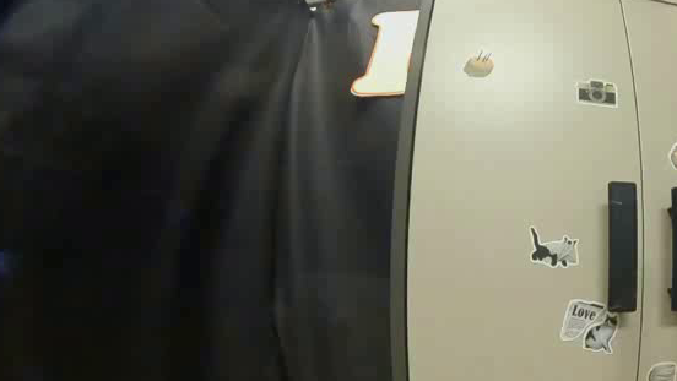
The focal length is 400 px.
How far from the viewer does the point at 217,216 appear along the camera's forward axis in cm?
75.7

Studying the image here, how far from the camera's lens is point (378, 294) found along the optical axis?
839 mm

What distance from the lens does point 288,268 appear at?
918 millimetres

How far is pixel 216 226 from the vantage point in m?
0.752

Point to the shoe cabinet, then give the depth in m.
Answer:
(514, 288), 0.341 m

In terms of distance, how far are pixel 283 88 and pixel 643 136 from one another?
33.37 inches

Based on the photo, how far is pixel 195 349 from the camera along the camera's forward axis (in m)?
0.641

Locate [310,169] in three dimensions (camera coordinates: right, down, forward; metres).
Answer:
(-0.069, -0.057, 0.952)

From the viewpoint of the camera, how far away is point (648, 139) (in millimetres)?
319

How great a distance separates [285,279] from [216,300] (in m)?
0.225

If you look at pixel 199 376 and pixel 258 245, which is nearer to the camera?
pixel 199 376

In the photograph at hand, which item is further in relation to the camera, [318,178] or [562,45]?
[318,178]

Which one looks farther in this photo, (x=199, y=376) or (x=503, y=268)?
(x=199, y=376)

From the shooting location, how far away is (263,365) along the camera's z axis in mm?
814

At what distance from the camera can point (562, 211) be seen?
33.9cm

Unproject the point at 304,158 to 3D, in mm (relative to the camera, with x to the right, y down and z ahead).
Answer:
(-86, -87, 965)

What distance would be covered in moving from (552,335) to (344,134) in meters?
0.724

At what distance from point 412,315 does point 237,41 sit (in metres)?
0.712
